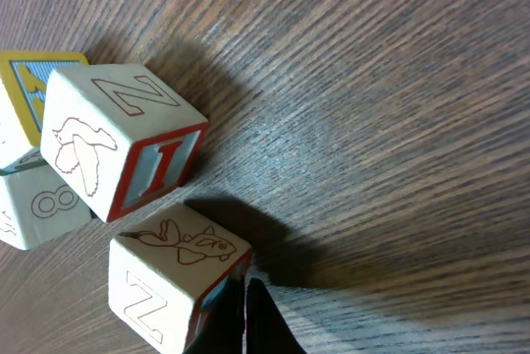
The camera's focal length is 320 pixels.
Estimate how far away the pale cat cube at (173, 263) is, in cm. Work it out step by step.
Actual size: about 3.7 cm
Edges: (127, 323), (207, 219)
Apparent size = sqrt((207 - 127)^2 + (323 - 219)^2) = 131 px
Distance = focal length * actual size / apparent size = 320 * 3.7 / 131 = 9.0 cm
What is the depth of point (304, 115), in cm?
7.8
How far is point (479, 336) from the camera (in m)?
0.073
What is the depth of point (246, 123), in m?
0.088
